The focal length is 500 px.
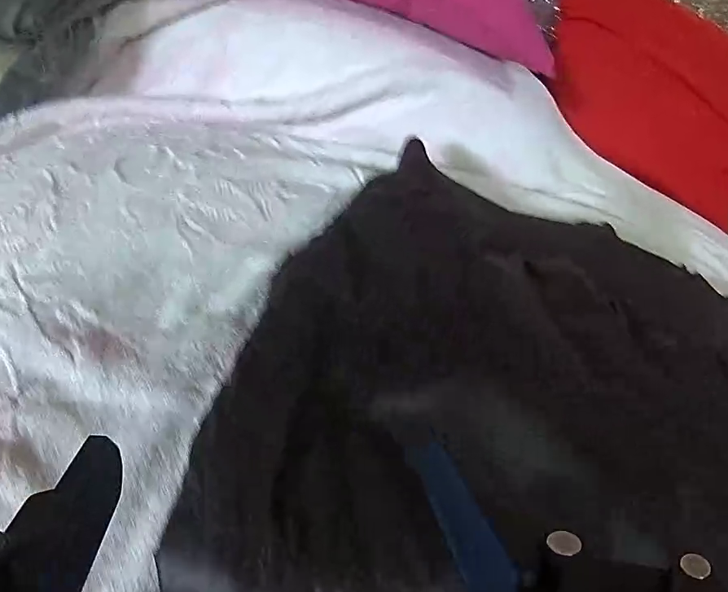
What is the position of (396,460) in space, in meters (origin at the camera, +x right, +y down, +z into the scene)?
(0.013, 0.059, 0.175)

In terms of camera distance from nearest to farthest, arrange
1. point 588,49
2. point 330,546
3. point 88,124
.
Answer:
point 330,546 → point 88,124 → point 588,49

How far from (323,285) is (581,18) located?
71.6 cm

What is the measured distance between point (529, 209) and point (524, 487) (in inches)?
11.91

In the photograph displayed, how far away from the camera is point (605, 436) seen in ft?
0.680

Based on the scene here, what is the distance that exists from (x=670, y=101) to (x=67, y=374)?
835mm

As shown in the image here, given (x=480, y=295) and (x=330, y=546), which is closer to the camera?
(x=330, y=546)

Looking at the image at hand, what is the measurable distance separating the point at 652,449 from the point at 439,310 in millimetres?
132

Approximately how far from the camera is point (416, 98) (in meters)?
0.447

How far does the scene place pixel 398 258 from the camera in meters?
0.248

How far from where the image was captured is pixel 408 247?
0.841 ft

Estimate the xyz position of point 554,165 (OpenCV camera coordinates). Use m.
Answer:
(0.202, -0.134, 0.485)

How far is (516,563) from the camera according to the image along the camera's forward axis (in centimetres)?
7.4

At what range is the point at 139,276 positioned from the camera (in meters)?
0.263

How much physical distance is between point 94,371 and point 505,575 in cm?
21.0

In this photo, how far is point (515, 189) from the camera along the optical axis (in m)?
0.450

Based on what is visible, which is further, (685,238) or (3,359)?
(685,238)

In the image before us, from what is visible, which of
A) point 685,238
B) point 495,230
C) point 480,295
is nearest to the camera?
point 480,295

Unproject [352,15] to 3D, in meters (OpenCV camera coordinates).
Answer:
(-0.001, -0.283, 0.451)

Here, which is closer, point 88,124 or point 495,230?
point 495,230

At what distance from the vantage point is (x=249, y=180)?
1.172 feet

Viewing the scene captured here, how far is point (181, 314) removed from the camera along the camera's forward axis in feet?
0.827

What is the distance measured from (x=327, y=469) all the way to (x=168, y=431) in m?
0.085
